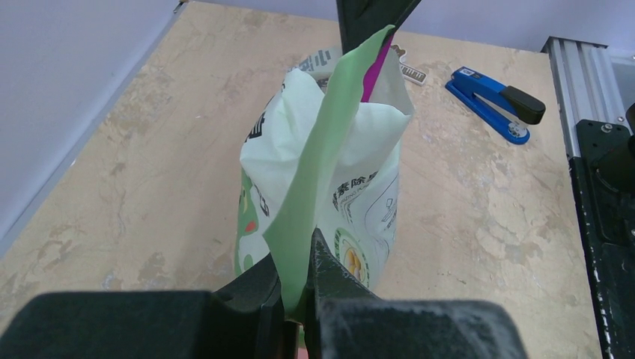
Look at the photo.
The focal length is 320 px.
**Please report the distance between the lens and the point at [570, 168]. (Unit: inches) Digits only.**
18.3

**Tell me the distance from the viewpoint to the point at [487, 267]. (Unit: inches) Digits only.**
15.4

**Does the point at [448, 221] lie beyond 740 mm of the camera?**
nope

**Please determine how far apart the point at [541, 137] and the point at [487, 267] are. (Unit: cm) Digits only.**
23.9

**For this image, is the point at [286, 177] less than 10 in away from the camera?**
yep

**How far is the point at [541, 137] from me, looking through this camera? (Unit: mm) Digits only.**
488

